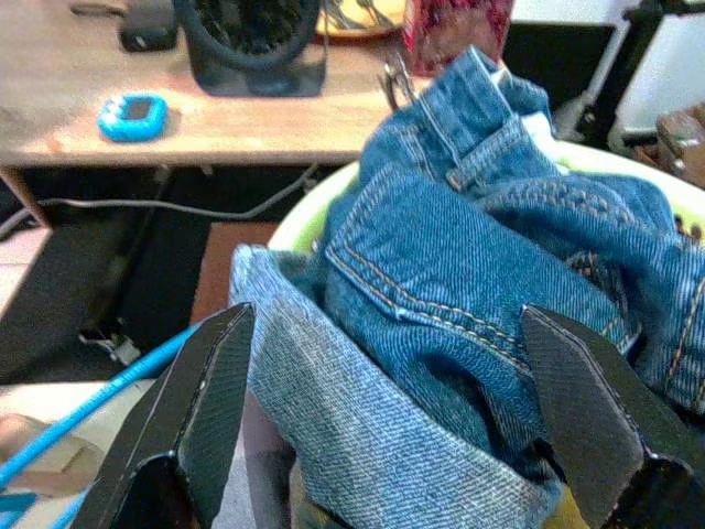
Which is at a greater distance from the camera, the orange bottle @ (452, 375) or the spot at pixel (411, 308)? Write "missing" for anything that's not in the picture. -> missing
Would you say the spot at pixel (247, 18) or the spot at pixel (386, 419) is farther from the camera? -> the spot at pixel (247, 18)
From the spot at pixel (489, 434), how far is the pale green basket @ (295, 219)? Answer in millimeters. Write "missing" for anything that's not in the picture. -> approximately 161 millimetres
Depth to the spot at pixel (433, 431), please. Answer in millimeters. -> approximately 104 millimetres
